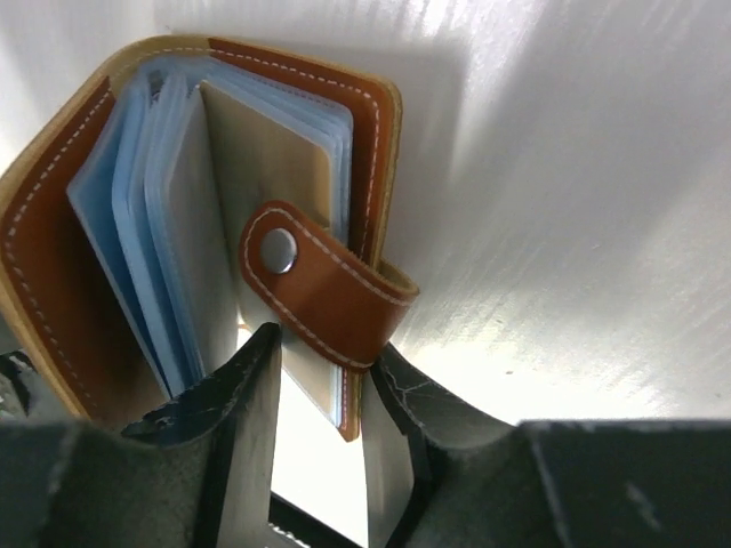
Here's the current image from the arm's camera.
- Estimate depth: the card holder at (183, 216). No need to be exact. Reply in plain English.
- The distance from the camera to the card holder at (183, 216) is 10 cm.
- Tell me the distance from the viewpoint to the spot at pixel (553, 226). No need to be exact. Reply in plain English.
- In this image, the depth of the spot at pixel (553, 226) is roughly 11 cm.
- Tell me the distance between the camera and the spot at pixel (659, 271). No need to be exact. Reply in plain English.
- The spot at pixel (659, 271) has a depth from the camera of 11 cm.
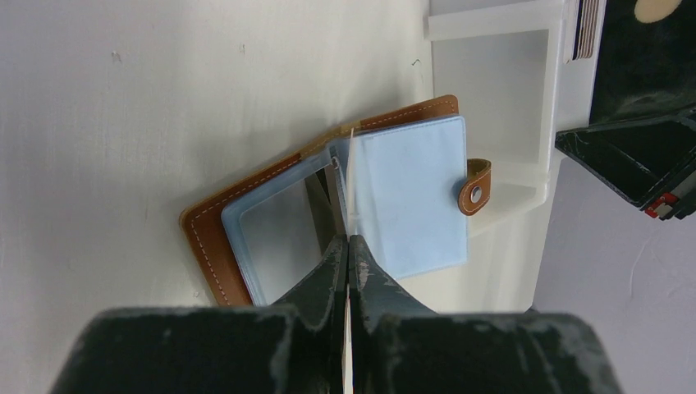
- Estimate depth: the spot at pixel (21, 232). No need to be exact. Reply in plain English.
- The distance from the camera to the spot at pixel (21, 232) is 9 cm.
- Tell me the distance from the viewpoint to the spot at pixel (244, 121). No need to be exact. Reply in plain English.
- In this image, the depth of the spot at pixel (244, 121) is roughly 14 cm.
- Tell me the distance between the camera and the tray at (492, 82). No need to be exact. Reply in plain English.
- The tray at (492, 82) has a depth from the camera of 22 cm.
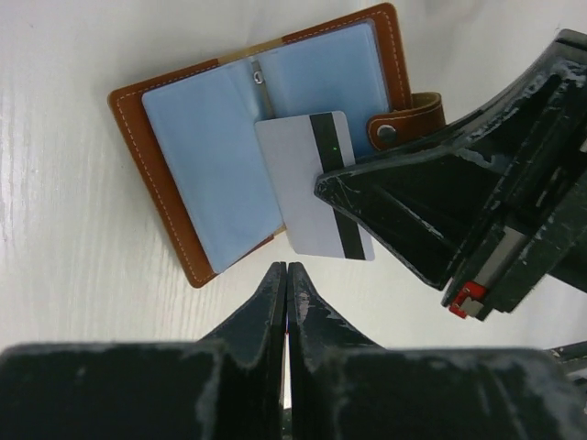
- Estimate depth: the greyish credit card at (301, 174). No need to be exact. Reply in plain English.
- The distance from the camera to the greyish credit card at (301, 174) is 21 cm.
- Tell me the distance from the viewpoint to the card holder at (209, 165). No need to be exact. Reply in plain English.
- In this image, the depth of the card holder at (209, 165) is roughly 20 cm.
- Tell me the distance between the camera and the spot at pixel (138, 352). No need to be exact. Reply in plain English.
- The spot at pixel (138, 352) has a depth from the camera of 3 cm.
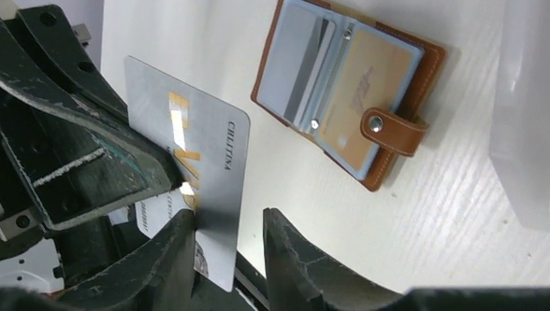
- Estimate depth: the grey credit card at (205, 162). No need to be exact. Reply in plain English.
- The distance from the camera to the grey credit card at (205, 162) is 13 cm.
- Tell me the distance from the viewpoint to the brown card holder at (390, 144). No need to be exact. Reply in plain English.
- In this image, the depth of the brown card holder at (390, 144) is roughly 26 cm.
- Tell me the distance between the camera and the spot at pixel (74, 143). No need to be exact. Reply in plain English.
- The spot at pixel (74, 143) has a depth from the camera of 16 cm.
